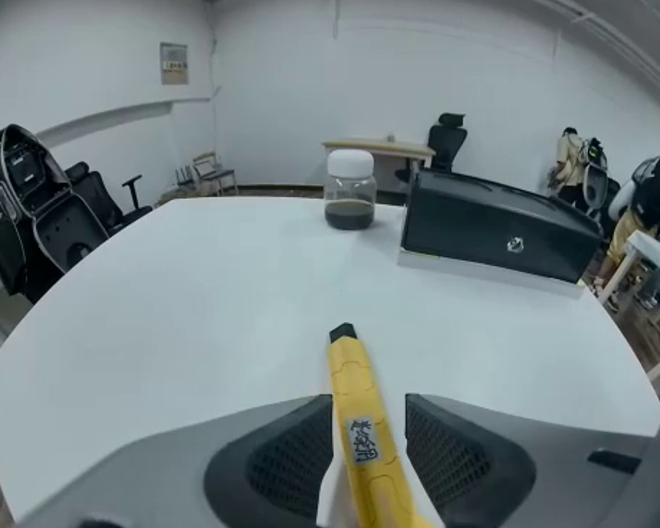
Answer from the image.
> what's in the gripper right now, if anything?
It's holding a yellow utility knife with a black tip.
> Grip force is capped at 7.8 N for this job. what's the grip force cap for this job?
The grip force cap is 7.8 N.
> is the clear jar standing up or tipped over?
standing upright
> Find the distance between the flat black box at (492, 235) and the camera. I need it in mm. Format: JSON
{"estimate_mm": 202}
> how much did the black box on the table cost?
Can't tell the price of the box from the photo.
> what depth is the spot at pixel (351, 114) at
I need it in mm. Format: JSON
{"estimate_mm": 2492}
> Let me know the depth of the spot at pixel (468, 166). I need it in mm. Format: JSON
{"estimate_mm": 2337}
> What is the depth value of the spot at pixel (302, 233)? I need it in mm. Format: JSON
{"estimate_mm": 329}
